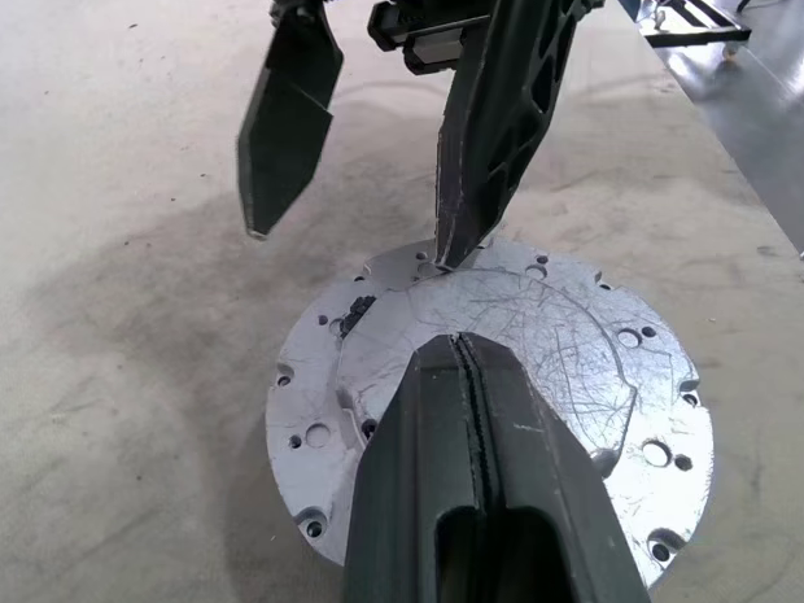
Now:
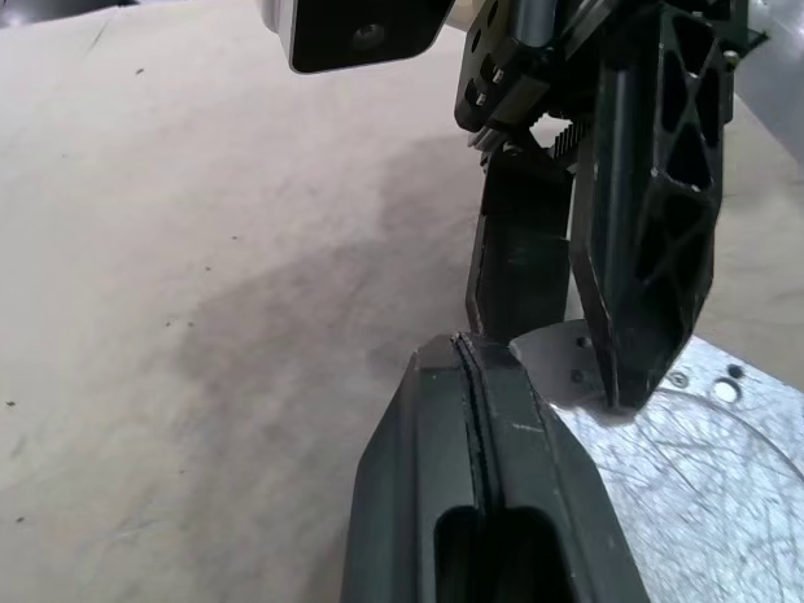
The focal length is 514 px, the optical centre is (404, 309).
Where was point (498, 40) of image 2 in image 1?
out of view
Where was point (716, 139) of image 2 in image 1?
moved
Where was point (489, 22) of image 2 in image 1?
out of view
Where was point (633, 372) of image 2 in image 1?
moved
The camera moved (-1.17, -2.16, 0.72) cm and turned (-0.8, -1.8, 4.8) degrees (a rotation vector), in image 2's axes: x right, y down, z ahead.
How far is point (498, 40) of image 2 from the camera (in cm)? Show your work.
Same point in image 1: out of view, so can't triangulate
Depth by eye ≈ 11.2 cm
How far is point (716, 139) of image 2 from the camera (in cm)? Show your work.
Same point in image 1: it moved, so can't triangulate
Depth by eye ≈ 9.5 cm
